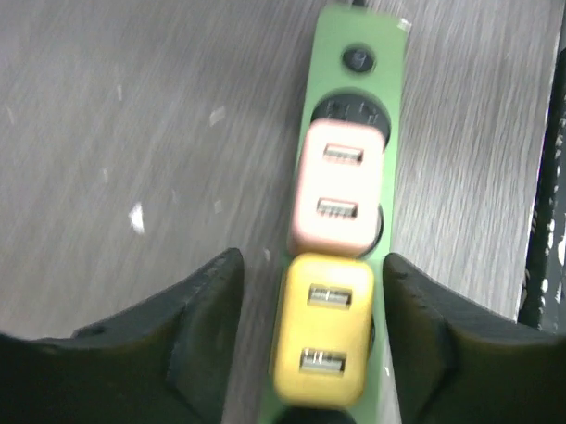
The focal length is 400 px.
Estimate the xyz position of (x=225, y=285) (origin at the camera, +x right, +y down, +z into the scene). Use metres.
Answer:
(-0.017, 0.022, 0.120)

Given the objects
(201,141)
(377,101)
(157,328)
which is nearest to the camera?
(157,328)

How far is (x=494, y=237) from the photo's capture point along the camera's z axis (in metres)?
0.20

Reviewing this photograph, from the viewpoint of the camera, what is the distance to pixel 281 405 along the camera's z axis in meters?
0.15

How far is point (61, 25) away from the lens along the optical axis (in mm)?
219

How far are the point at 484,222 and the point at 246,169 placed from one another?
12.6 centimetres

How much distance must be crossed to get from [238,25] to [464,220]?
0.533ft

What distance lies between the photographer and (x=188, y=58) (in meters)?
0.22

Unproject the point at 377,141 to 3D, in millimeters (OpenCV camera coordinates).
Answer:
(30, -22, 125)

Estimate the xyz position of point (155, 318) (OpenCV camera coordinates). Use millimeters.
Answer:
(-26, 22, 86)

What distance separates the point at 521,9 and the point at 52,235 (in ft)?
0.97

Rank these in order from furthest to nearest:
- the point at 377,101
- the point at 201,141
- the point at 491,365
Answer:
the point at 201,141 > the point at 377,101 > the point at 491,365

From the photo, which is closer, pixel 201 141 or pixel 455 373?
pixel 455 373

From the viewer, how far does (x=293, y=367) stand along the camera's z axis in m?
0.11

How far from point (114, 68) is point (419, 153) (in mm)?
165

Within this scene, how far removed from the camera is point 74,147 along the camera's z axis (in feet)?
0.66

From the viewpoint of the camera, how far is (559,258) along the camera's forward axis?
197 millimetres

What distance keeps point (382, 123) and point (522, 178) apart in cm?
9.5

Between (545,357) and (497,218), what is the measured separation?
0.590 feet

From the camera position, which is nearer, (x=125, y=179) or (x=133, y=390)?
(x=133, y=390)

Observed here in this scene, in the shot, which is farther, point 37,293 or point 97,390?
point 37,293

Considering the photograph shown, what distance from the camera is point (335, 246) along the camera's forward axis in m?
0.12

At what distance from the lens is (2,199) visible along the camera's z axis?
0.635 feet
